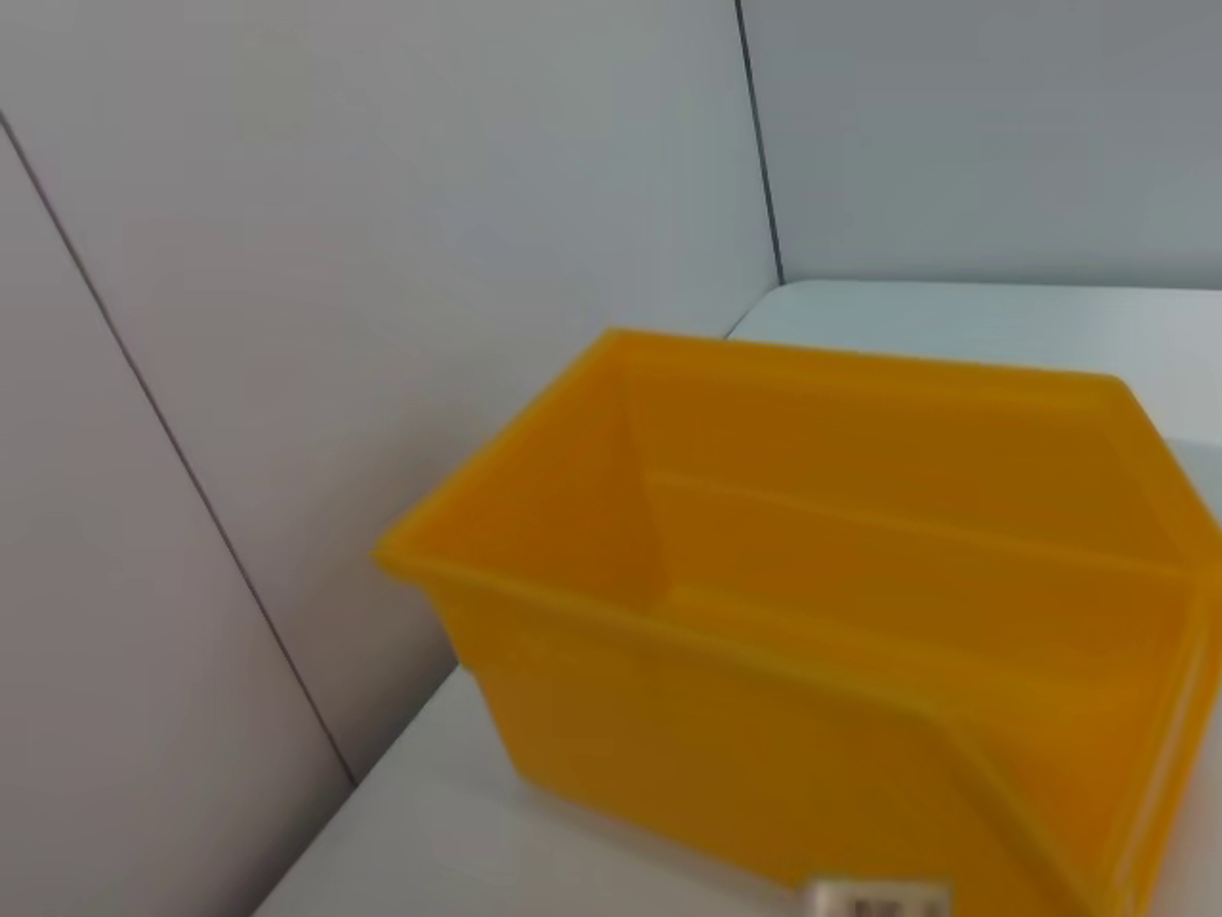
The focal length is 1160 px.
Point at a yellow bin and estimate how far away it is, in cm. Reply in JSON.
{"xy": [812, 612], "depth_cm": 44.6}
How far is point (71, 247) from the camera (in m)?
0.343
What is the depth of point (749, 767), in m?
0.326
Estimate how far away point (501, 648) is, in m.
0.358
